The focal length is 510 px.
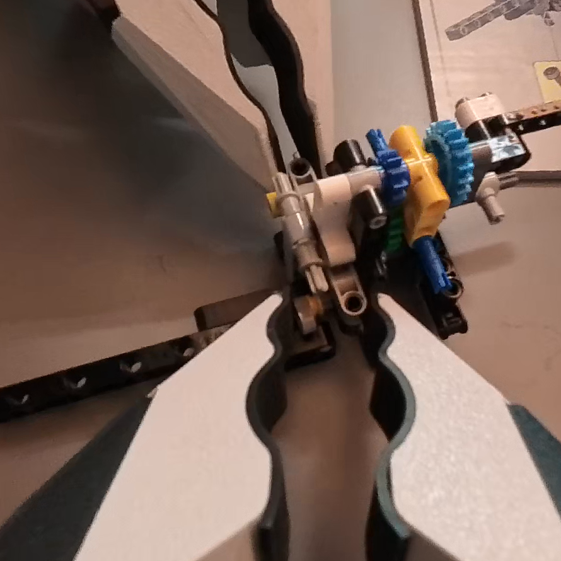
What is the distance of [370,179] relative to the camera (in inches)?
5.20

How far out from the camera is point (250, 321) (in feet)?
0.390

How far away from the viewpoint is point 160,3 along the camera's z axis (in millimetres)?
144

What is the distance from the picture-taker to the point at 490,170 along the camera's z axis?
0.149 metres

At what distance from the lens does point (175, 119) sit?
215 millimetres

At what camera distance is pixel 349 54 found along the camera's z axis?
0.754 ft
